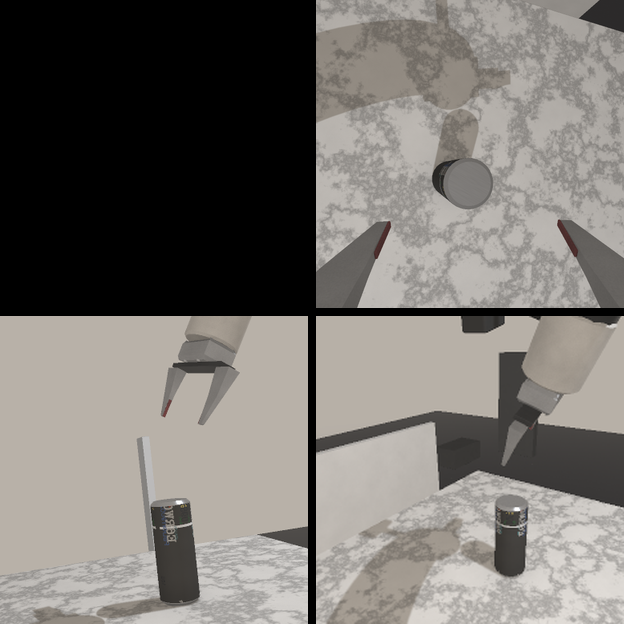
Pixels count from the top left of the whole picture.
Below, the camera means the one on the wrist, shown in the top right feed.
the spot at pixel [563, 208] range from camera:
0.426 metres
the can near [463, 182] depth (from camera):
0.249 metres
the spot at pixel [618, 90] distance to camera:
0.467 metres
